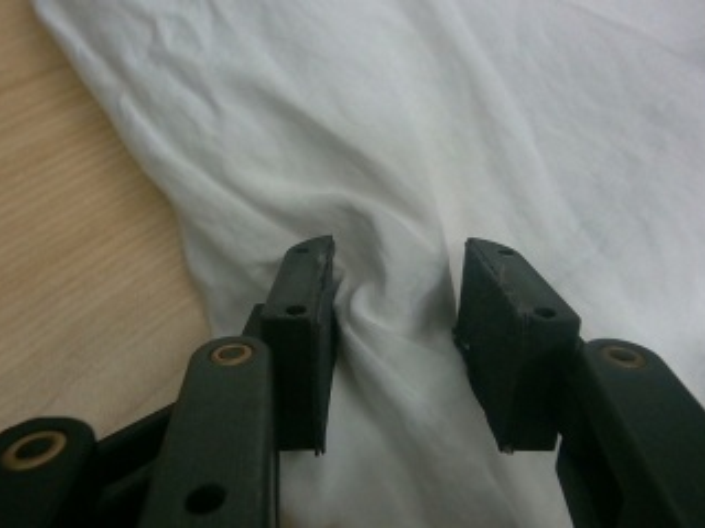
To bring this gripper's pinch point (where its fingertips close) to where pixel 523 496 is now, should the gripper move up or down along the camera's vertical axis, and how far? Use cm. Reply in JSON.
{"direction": "down", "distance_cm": 3.7}

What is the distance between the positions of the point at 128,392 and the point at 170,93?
8.0 cm

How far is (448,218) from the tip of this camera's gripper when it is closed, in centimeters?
2.7

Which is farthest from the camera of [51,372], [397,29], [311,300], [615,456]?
[397,29]

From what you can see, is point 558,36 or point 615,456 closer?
point 615,456

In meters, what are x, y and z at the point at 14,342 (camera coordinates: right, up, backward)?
(-0.081, -0.019, -0.113)

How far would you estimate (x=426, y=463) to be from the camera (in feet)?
0.298

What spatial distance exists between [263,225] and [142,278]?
0.035 meters

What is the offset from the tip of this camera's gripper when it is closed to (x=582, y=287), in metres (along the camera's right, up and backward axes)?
(0.049, 0.002, -0.009)

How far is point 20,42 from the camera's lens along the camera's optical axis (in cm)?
15.1

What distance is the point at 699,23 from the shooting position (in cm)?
18.3

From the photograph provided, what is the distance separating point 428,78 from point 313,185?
0.061 metres

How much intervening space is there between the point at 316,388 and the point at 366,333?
25 mm

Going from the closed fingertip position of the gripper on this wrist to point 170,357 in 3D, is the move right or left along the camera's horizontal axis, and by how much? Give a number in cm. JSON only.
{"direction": "left", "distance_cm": 5.4}

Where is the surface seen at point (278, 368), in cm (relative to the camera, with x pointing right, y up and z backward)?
(-1.2, -1.7, -7.7)

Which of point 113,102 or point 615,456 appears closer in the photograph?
point 615,456

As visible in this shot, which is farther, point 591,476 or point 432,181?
point 432,181

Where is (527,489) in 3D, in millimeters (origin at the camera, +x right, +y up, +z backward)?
(33, -43, -91)

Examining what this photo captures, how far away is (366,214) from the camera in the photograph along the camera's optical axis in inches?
4.51

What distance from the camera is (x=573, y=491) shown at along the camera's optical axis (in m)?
0.068

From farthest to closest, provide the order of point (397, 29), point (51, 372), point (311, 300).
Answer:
point (397, 29)
point (51, 372)
point (311, 300)

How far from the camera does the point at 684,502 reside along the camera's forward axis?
1.85 inches

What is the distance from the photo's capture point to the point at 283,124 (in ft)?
0.438

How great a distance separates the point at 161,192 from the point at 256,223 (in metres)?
0.027

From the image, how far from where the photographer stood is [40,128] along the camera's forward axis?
0.138 m

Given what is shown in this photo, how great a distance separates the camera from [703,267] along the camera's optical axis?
0.449ft

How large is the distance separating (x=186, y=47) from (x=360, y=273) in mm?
89
